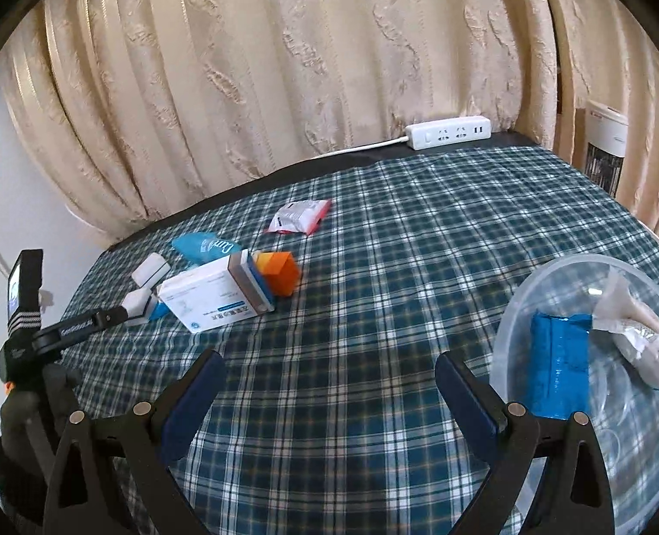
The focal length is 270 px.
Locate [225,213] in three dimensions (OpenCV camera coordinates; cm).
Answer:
(-19.1, -10.0, 45.9)

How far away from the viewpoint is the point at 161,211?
21.97 inches

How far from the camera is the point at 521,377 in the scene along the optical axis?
0.134 m

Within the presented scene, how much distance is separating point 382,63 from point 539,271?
0.426 m

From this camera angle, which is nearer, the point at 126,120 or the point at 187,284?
the point at 187,284

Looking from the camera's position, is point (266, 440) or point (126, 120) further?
point (126, 120)

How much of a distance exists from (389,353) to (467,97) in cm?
50.3

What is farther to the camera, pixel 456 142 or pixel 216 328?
pixel 456 142

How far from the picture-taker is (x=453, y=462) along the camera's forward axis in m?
0.116

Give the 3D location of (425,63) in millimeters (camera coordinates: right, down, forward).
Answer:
(175, -376, 357)

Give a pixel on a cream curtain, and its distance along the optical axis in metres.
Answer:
(284, 78), 0.375 metres

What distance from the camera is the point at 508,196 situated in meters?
0.280

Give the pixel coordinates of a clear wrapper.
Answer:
(639, 333)

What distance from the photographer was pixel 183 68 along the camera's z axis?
335 mm

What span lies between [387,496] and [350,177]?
41.8 centimetres

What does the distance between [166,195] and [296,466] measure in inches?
24.03

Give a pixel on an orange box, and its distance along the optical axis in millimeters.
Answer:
[280,273], 244 millimeters

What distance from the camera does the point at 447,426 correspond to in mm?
134

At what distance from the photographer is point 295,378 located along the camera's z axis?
0.191 metres

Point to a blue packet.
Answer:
[559, 363]

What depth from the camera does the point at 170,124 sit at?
388 millimetres
